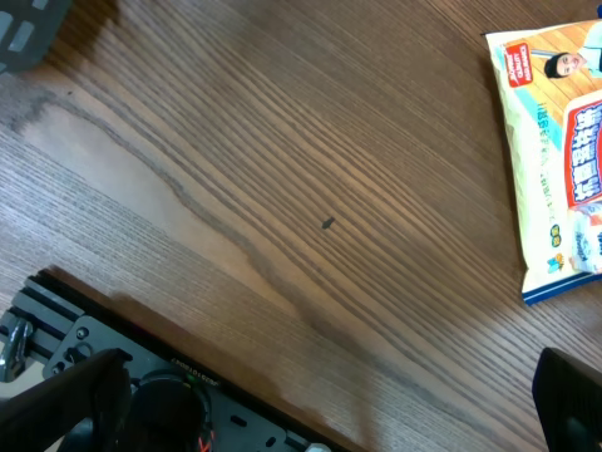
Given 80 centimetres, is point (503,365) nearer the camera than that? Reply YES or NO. YES.
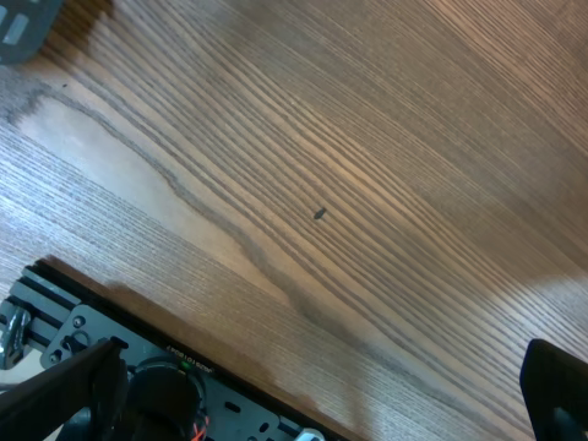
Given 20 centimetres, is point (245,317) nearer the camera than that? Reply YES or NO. NO.
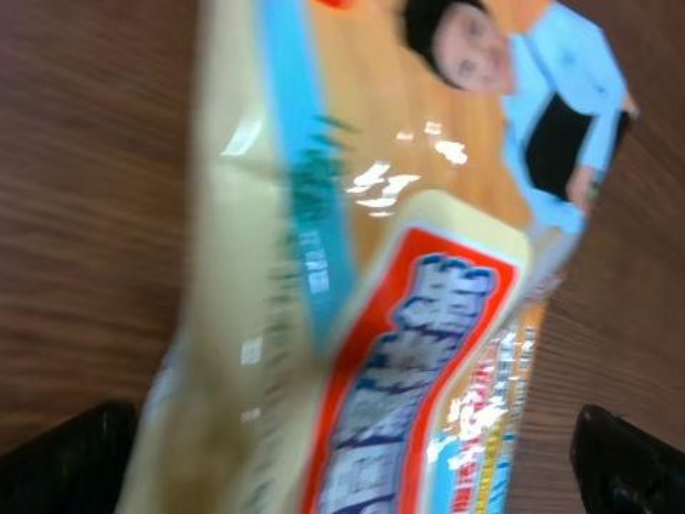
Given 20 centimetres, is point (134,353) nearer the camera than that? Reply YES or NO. YES.
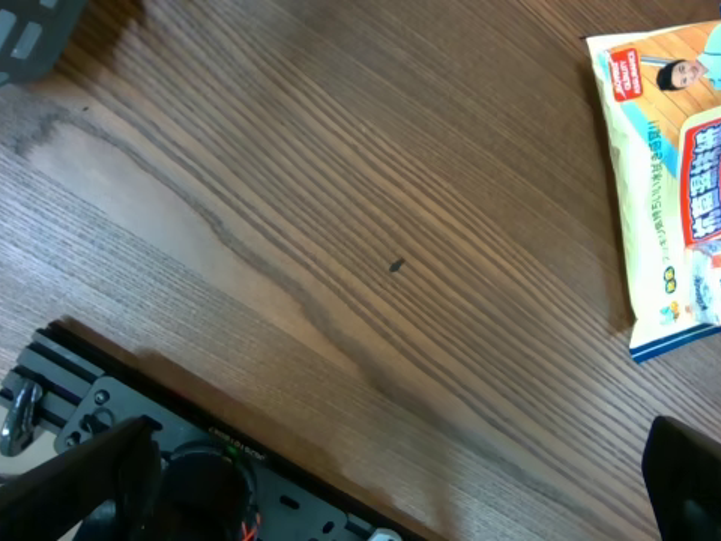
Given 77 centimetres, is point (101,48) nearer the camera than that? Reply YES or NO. YES.
